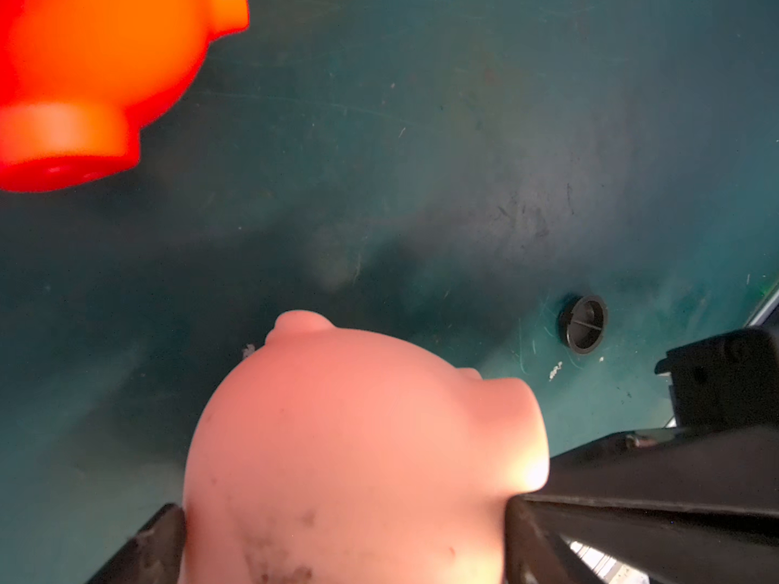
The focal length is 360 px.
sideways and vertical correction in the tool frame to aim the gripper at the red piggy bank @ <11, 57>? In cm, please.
left by 5.3, up by 9.2

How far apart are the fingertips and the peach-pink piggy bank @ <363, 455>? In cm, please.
2.3

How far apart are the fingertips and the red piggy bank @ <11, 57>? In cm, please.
10.7

